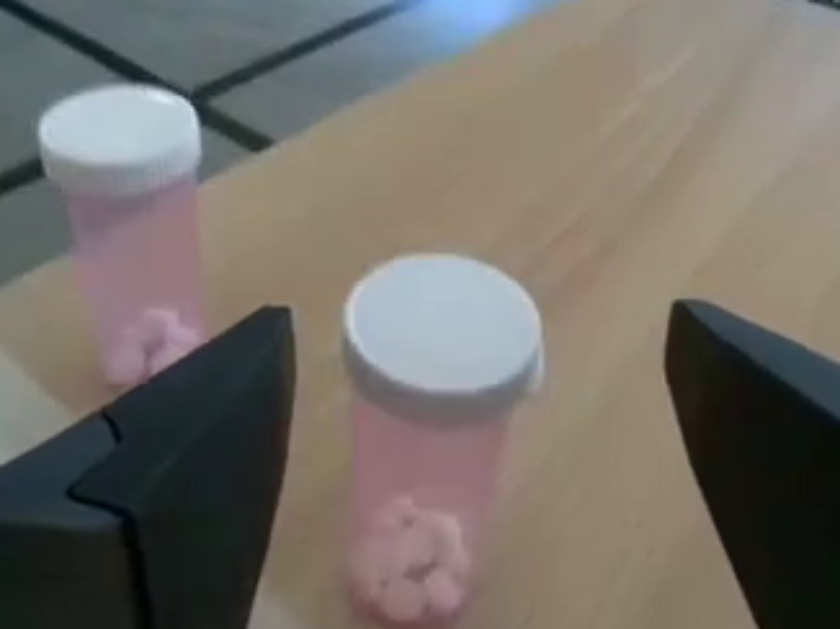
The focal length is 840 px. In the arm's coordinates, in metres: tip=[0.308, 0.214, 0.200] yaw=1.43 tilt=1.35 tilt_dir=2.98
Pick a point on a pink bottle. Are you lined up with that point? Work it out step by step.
Pink bottle: at (439, 434)
Spot straight below the gripper: (479, 343)
Gap right in the image ≈ -0.004 m
Gap up in the image ≈ -0.008 m
Image right, in the arm's axes = (cos(yaw), sin(yaw)) = (cos(1.43), sin(1.43)) = (0.140, 0.990)
Image up, in the arm's axes = (-sin(yaw), cos(yaw)) = (-0.990, 0.140)
Move = gap right × image right + gap up × image up = -0.004 × (0.140, 0.990) + (-0.008) × (-0.990, 0.140) = (0.007, -0.005) m
Goal = tip + move = (0.308, 0.214) + (0.007, -0.005) = (0.315, 0.209) m
Length of the move = √(0.007² + (-0.005)²) = 0.009 m
Lined up (within 0.02 m)? 0.009 < 0.02, so yes
